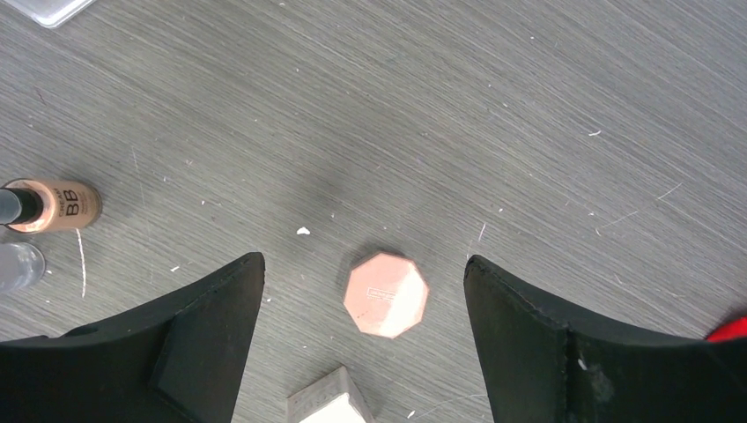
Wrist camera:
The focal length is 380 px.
As a shutter curtain closes across the frame starting from the right, which is hidden last, the tan bottle at (45, 206) or the white cube at (328, 403)?
=> the tan bottle
To switch this shot from landscape to portrait, suppose you rotate it a quarter turn to the left, counterclockwise. Would the white cube at (328, 403) then sit above or below the tan bottle at (45, 206)?
=> above
With y measured upward from the image's bottom edge, which of the white cube at (328, 403) or the tan bottle at (45, 206) comes first when sorting by y ascending?
=> the white cube
